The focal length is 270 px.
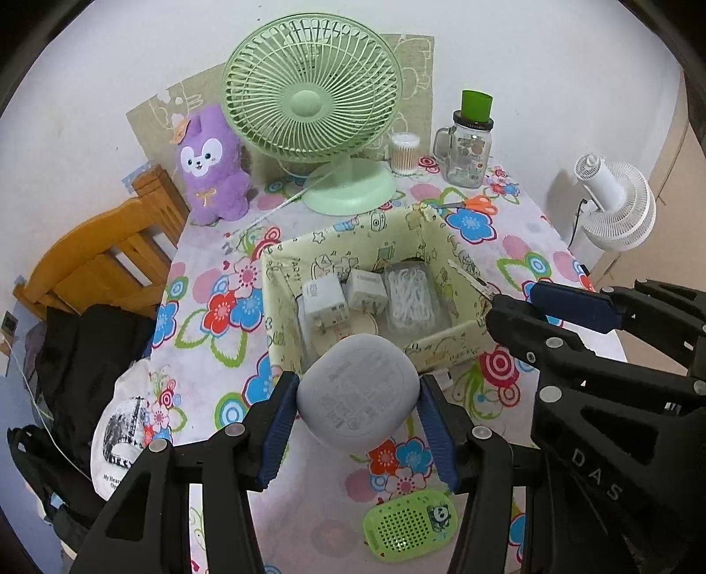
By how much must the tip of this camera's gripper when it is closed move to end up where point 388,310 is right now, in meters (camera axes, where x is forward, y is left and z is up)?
(0.171, -0.036, 0.033)

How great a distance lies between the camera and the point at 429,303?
30.2 centimetres

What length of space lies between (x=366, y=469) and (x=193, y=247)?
1.523ft

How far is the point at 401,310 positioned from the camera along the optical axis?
0.969 ft

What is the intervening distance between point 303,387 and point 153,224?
649 millimetres

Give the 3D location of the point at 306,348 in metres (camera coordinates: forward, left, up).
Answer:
(0.299, 0.056, -0.045)

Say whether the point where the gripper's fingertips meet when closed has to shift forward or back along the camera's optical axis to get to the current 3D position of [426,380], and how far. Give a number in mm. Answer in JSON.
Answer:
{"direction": "back", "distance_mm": 20}

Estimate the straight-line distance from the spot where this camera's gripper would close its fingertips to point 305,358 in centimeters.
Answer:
16.6

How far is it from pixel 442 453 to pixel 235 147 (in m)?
0.505

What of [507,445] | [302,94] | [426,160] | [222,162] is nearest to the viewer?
[507,445]

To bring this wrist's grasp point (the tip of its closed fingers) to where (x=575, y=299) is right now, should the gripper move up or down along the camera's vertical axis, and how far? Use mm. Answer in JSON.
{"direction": "up", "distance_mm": 39}

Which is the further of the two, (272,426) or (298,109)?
(298,109)

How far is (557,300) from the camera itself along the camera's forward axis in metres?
0.112

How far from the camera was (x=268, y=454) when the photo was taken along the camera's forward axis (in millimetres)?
72

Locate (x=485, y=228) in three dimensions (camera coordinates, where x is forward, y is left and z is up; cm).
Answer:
(38.9, -20.9, 12.8)

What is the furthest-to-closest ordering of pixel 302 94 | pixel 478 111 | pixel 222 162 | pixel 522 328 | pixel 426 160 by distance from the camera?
pixel 426 160 → pixel 222 162 → pixel 478 111 → pixel 302 94 → pixel 522 328

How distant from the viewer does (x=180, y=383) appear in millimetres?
301

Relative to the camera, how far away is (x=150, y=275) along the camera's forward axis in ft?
1.979

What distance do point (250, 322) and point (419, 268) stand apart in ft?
0.751

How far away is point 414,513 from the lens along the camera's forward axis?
204 mm

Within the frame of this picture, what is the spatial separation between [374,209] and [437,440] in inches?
15.98

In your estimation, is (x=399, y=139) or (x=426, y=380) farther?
(x=399, y=139)

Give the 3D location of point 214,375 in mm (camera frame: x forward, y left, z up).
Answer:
(305, 180, -86)

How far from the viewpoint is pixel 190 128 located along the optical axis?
33.5 centimetres

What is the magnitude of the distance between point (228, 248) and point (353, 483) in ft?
1.285

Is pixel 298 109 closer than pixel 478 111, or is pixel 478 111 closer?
pixel 298 109

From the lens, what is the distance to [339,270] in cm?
31.6
